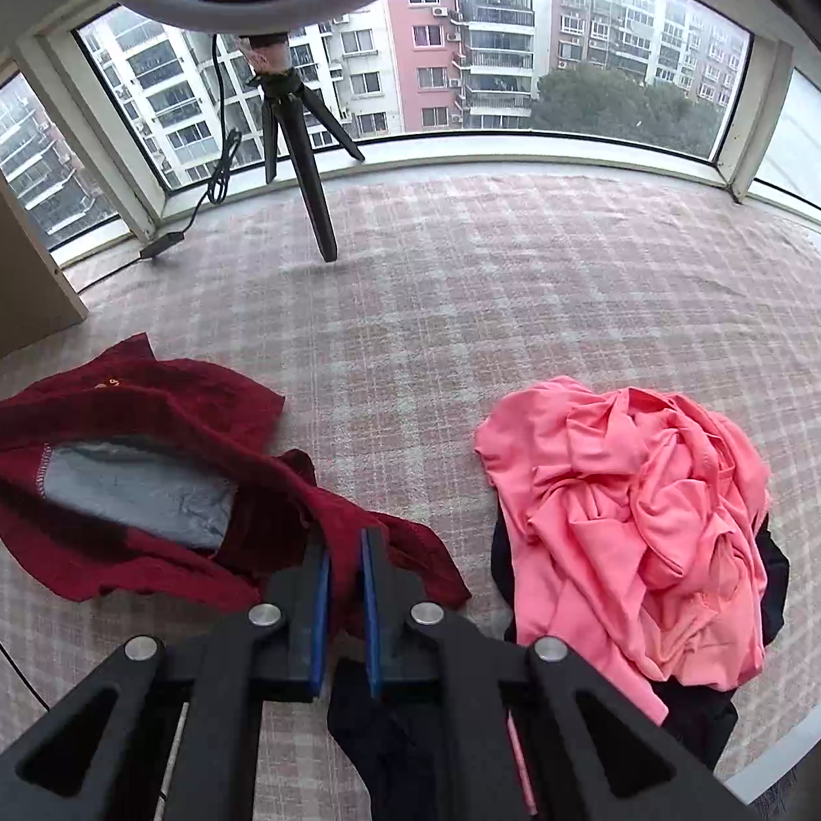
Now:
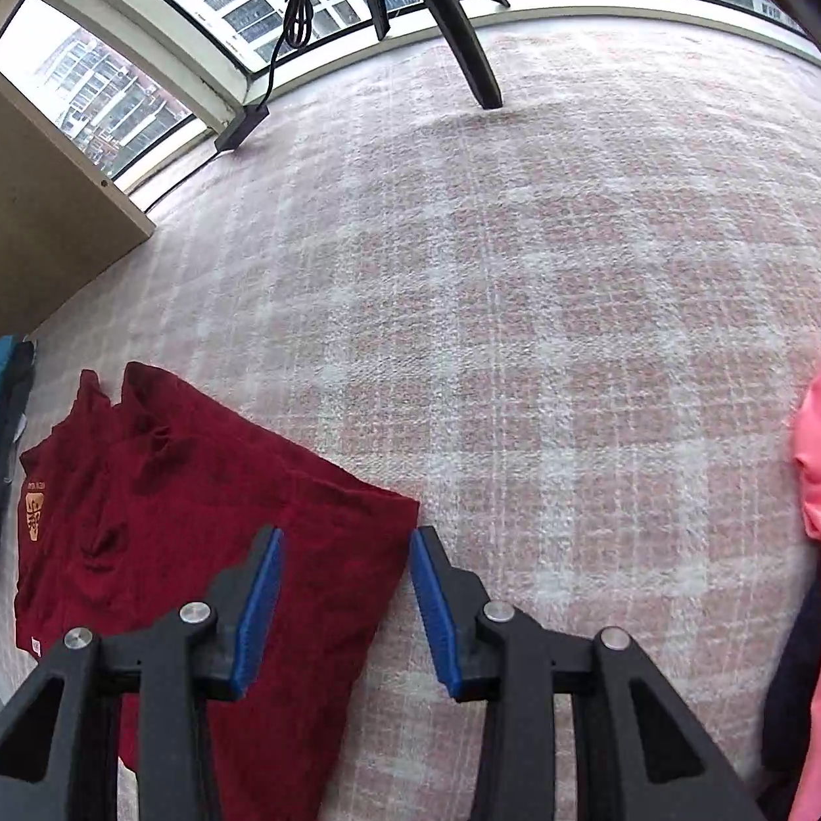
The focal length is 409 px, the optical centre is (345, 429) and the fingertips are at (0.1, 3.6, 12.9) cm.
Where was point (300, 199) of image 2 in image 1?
[205, 316]
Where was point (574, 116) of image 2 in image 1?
[378, 268]
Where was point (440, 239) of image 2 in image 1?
[288, 353]
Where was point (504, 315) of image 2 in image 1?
[319, 396]
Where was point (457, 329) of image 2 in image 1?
[295, 403]
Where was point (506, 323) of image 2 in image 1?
[320, 400]
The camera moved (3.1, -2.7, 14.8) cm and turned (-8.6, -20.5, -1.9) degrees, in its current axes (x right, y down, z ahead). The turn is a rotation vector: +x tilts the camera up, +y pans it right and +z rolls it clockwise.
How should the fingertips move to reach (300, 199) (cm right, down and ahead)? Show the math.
Same point in image 1: (205, 316)
Lens distortion: too large to triangulate
Depth by eye: about 21.7 cm
Right of the camera: about -2.7 cm
Down from the camera: about -13.9 cm
Offset = (right, down, depth) - fingertips = (-2.7, -13.9, 21.7) - (0.1, 3.6, 12.9) = (-2.8, -17.5, 8.8) cm
Between the fingers? no
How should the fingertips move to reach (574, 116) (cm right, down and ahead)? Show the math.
Same point in image 1: (378, 268)
Lens distortion: too large to triangulate
Depth by eye: about 13.9 cm
Right of the camera: about 12.0 cm
Down from the camera: about -16.3 cm
Offset = (right, down, depth) - fingertips = (12.0, -16.3, 13.9) - (0.1, 3.6, 12.9) = (11.9, -19.9, 1.0) cm
Between the fingers? no
